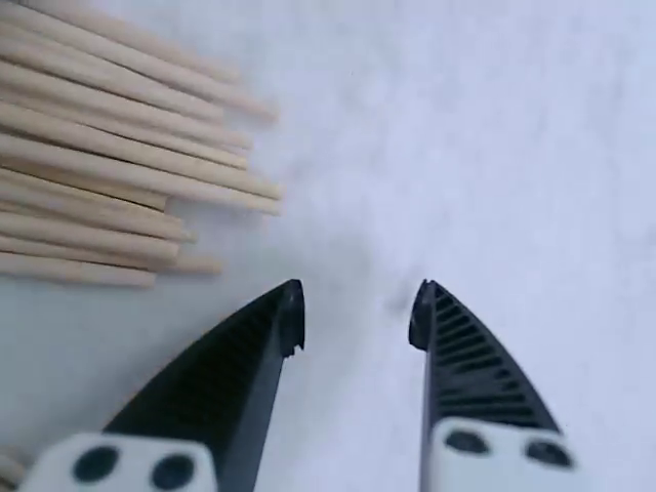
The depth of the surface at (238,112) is 13.9 cm.
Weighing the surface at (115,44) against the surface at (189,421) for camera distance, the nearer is the surface at (189,421).
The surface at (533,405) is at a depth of 9.1 cm.
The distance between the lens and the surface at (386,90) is 15.0 cm.
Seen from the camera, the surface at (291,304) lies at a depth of 12.4 cm.
